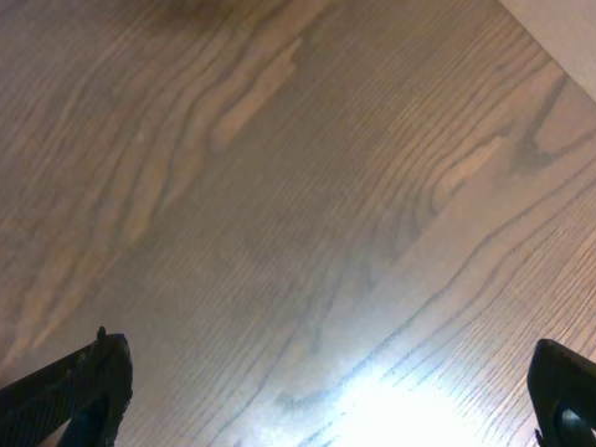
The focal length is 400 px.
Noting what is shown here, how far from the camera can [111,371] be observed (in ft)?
0.299

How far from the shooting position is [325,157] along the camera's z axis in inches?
13.92

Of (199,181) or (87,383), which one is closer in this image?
(87,383)

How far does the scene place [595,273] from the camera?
0.367 metres

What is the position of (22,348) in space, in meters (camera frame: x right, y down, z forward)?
(-0.224, 0.102, 0.345)

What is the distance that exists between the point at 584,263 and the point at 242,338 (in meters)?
0.329

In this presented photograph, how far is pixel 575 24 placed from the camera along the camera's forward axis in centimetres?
35.9

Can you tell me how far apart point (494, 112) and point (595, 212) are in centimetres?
14.0

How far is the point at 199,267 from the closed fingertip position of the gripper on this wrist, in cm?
27.1

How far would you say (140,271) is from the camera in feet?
1.142

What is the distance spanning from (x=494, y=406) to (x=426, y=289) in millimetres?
131

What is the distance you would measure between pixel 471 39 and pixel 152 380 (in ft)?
1.361

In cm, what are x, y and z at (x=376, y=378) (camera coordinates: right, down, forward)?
(7.2, 13.9, 35.9)

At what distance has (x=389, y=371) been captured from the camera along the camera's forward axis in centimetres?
35.9

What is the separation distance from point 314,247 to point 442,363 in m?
0.160

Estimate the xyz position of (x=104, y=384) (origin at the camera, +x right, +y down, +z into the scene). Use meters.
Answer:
(-0.041, 0.034, 0.089)

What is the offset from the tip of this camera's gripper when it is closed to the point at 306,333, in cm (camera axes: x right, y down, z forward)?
(0.1, 6.2, 26.0)

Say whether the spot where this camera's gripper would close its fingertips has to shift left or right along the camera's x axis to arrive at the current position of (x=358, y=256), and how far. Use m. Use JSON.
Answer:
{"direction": "right", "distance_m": 0.047}

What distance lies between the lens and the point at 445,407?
0.362 meters

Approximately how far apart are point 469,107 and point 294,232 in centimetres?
19.8

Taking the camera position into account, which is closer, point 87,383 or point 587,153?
point 87,383

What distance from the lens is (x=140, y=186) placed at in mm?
347

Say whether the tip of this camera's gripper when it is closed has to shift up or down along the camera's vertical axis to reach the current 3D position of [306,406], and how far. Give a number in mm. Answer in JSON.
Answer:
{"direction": "down", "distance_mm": 127}

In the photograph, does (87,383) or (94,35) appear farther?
(94,35)

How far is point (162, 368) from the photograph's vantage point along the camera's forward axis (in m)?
0.350
